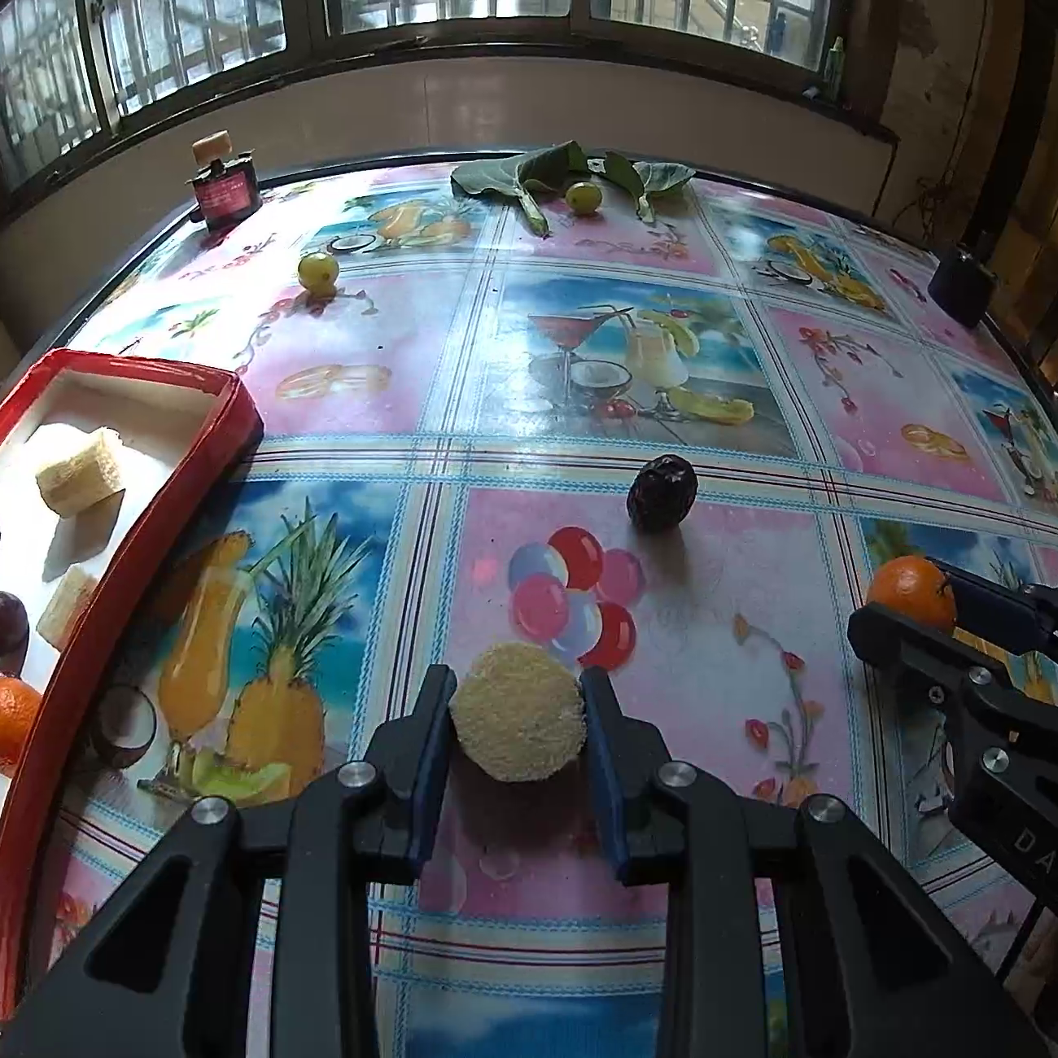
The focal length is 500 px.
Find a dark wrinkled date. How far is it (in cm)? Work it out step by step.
Position in the image: (662, 493)
Endpoints: (634, 479), (690, 511)
Apparent size = sqrt((690 - 634)**2 + (511 - 479)**2) = 64 px
Real size ~ 1.8 cm
Distance = focal length * real size / apparent size = 500 * 1.8 / 64 = 14.1 cm
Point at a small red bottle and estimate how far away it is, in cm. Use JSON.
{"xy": [224, 184], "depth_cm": 27.9}
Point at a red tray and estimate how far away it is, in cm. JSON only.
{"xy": [141, 562], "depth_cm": 12.5}
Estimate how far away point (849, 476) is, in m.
0.165
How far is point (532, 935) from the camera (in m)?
0.094
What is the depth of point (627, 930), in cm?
9.4
